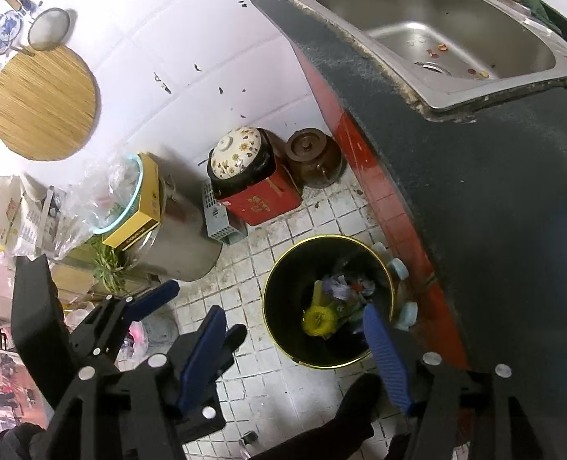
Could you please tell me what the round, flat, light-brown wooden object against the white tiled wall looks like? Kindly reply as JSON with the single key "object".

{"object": "cutting board"}

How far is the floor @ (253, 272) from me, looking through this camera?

about 41.8 in

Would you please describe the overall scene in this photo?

This is a kitchen seen from above, with a dark countertop and a metal sink on the right and a tiled floor and wall on the left. A dark round bin holding some rubbish stands on the floor, with pots, boxes and bags gathered near the wall. Black gripper parts reach in from the bottom of the view.

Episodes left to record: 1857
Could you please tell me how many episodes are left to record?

There are 1857 episodes left to record.

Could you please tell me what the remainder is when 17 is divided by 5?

The remainder is 2.

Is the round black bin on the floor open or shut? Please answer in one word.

Open

